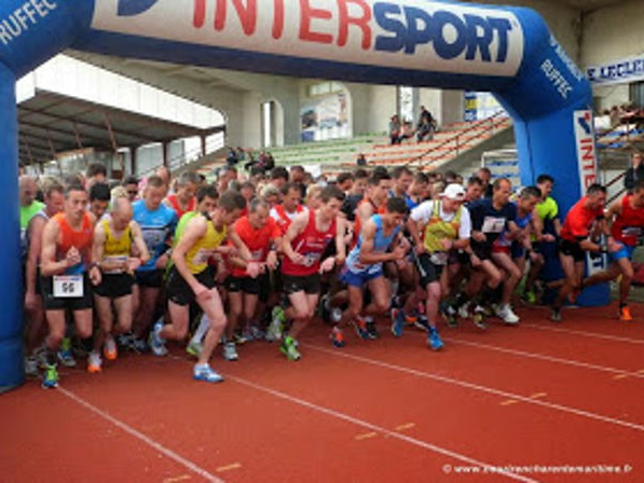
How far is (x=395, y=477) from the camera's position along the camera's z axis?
390 cm

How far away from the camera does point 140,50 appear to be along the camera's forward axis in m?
6.71

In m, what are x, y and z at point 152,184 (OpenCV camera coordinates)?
(-1.77, -0.59, 7.03)

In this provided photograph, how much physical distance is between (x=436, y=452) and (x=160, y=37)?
474 centimetres

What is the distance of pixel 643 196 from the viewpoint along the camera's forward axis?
8621mm

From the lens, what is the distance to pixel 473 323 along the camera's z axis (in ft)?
29.4

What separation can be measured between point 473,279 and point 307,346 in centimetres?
252

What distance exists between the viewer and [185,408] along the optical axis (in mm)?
5292

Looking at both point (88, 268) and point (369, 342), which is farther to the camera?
point (369, 342)

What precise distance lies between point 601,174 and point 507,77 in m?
8.26

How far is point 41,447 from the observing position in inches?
174

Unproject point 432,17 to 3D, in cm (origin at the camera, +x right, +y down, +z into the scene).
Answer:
(135, -275, 824)

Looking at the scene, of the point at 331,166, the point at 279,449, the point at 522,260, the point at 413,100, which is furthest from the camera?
the point at 413,100

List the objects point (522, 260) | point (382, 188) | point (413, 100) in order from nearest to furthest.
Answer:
point (382, 188), point (522, 260), point (413, 100)

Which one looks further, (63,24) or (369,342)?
(369,342)

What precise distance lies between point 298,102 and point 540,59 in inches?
1134

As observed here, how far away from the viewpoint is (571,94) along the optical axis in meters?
9.57

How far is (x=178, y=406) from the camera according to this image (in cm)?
532

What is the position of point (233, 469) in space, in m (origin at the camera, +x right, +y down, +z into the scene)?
(-0.53, 1.37, 4.02)

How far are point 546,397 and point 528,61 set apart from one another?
5.23m

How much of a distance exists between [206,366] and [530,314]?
5374 mm

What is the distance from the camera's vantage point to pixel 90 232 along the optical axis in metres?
6.19

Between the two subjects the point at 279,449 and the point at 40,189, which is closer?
the point at 279,449
